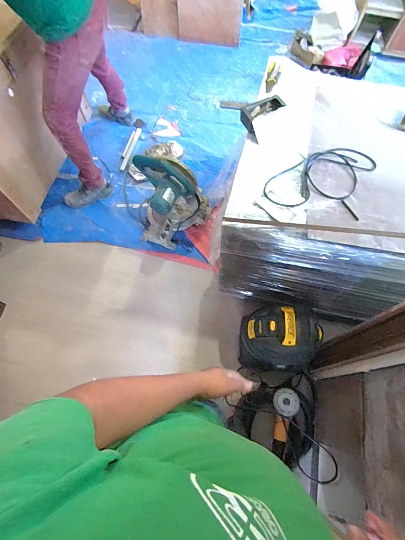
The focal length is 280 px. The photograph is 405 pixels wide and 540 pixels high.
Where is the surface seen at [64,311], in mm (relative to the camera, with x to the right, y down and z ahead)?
(-785, 234, 1625)

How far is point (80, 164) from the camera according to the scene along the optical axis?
1602 mm

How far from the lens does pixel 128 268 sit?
165.5 centimetres

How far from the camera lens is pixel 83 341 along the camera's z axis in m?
1.59

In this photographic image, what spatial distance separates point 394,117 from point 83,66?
1.44m

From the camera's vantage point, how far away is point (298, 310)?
1.17 metres

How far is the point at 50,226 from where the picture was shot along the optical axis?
68.44 inches

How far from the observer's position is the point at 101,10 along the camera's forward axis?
1195 mm

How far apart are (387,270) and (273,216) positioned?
0.40 meters

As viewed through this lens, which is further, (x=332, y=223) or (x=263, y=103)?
(x=263, y=103)

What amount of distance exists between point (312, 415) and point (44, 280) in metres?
1.54

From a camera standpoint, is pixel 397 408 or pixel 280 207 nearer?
pixel 397 408

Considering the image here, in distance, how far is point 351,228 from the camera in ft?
2.67

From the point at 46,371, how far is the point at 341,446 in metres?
1.43

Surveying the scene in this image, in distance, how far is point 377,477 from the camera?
0.71 metres

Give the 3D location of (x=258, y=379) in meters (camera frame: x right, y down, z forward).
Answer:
(0.249, 0.484, 1.255)

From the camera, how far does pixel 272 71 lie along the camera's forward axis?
44.13 inches

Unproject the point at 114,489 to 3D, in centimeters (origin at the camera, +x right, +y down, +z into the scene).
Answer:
(-8.0, 19.9, 25.9)

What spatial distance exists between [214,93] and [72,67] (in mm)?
1321

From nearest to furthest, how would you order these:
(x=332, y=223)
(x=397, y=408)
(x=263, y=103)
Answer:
(x=397, y=408) < (x=332, y=223) < (x=263, y=103)

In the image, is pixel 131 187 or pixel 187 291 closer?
pixel 187 291

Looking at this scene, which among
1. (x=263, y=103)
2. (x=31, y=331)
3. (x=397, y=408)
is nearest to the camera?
(x=397, y=408)

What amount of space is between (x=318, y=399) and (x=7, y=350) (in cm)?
156.0
